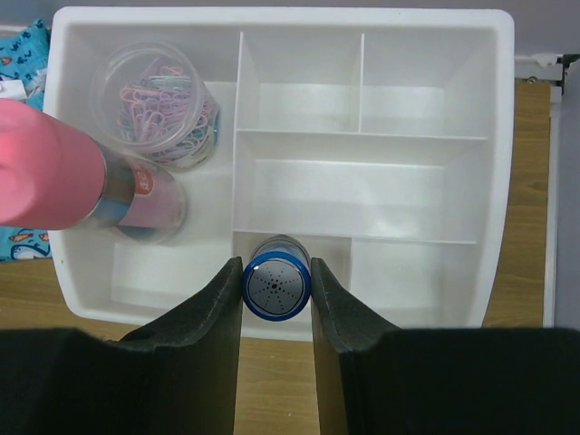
Query: Could you work out the distance between the white organiser at (280, 15) and the pink glitter tube at (54, 176)? [inches] Return JSON.
Result: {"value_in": 5.0}
Query: Which of these is closer to the viewer: pixel (358, 216) or the pink glitter tube at (54, 176)? Return JSON.
Result: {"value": "pink glitter tube at (54, 176)"}
Query: Which is closest to the camera between pixel (170, 323) and the upright blue-capped tube at (276, 286)? Return JSON.
Result: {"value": "pixel (170, 323)"}
Query: In this picture, how far from the camera is pixel (420, 242)? [inches] Return JSON.
Result: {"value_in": 8.5}
Query: What depth would a depth sensor at the camera report for the white organiser at (280, 15)? [inches] Return JSON.
Result: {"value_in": 6.9}
Query: How much depth separates pixel (273, 283) from pixel (551, 210)? [inches] Return JSON.
Result: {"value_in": 12.2}
Query: Pixel (254, 106) vs pixel (449, 371): is the first one nearer the camera? Return JSON.
Result: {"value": false}
